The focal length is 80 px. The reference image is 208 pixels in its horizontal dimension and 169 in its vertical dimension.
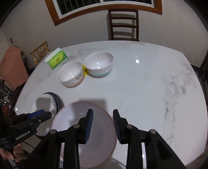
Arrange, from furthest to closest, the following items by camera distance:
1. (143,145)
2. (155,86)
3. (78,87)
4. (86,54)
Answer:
(86,54), (78,87), (155,86), (143,145)

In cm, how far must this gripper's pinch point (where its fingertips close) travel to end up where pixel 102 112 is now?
2.8

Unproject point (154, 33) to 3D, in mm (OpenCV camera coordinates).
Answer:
(707, -765, 715)

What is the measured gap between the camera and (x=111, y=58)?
29.1 cm

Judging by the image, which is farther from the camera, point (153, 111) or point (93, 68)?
point (93, 68)

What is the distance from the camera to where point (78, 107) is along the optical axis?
181mm

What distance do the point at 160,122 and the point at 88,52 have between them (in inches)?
19.21

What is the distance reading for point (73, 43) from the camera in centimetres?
108.6

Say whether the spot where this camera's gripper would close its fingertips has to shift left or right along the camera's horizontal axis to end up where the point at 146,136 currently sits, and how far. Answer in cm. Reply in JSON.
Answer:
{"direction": "right", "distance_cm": 4.3}

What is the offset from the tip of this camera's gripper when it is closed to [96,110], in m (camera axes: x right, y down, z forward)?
(-0.014, 0.007, 0.038)

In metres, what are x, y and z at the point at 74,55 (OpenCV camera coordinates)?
(-0.187, -0.231, 0.468)

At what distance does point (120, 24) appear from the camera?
0.753 metres

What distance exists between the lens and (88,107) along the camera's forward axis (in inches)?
6.89

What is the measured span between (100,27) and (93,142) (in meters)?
1.181

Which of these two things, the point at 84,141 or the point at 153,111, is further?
the point at 153,111

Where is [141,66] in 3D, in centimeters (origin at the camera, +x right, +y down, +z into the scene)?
(16.7, -10.1, 31.0)

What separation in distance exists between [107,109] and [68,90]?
17.9 centimetres

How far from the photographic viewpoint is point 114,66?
0.336 m

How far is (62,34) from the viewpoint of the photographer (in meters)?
0.942

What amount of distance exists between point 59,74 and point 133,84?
0.955 feet

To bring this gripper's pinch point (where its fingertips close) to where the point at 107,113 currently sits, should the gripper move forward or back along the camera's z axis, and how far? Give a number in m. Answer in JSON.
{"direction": "forward", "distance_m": 0.021}

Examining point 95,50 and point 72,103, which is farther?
point 95,50

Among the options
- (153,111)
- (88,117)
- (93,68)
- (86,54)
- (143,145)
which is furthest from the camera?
(86,54)

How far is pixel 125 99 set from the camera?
0.805 feet

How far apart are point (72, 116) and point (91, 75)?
19.8 centimetres

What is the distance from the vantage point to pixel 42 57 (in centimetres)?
113.6

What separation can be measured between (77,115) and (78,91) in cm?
12.6
